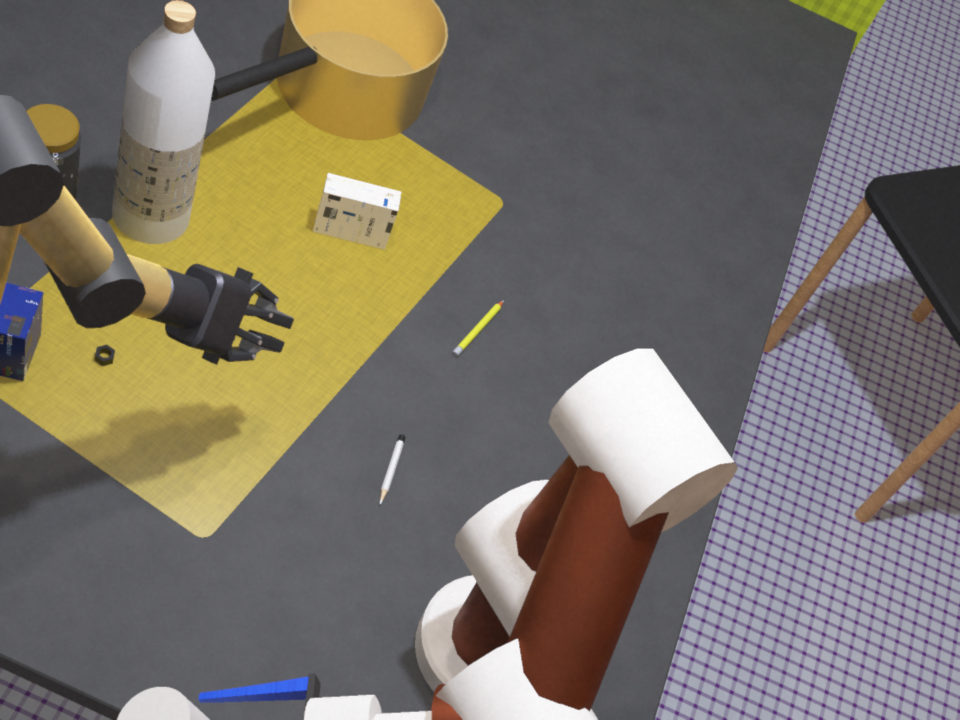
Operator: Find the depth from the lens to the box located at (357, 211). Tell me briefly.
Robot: 171 cm, roughly.
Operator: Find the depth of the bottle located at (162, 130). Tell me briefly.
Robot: 153 cm, roughly.
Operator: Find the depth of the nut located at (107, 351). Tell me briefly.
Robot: 157 cm, roughly.
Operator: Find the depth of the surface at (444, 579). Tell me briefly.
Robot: 153 cm, roughly.
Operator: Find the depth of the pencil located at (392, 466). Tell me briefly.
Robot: 158 cm, roughly.
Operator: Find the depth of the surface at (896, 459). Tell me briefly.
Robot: 275 cm, roughly.
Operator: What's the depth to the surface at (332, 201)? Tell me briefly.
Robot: Depth: 170 cm.
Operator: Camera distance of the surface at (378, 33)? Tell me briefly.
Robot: Maybe 195 cm.
